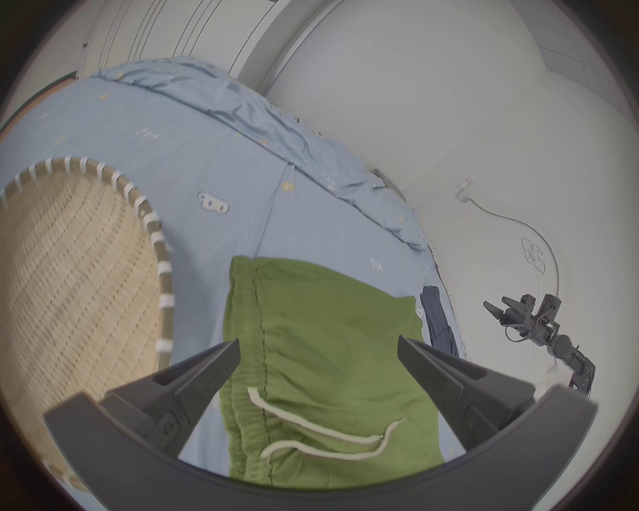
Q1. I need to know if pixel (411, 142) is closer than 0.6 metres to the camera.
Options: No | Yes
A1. No

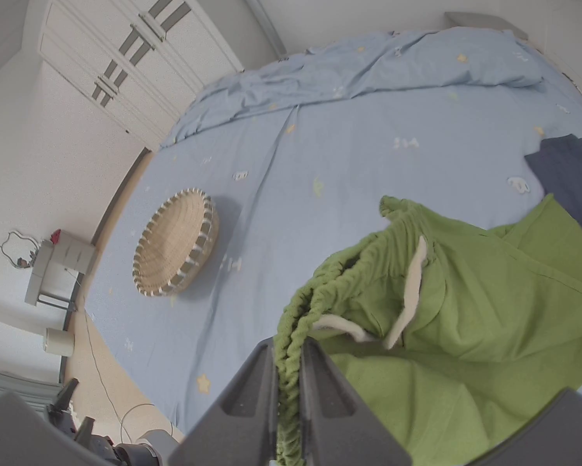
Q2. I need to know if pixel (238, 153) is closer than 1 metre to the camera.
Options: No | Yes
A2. Yes

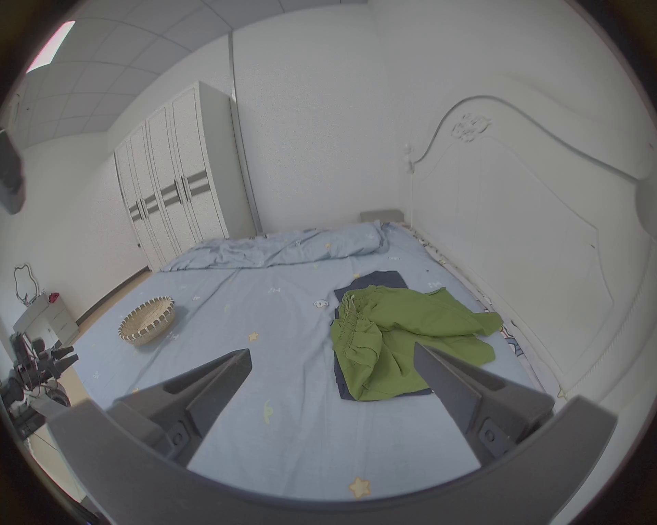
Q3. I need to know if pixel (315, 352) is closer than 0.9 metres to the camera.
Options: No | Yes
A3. Yes

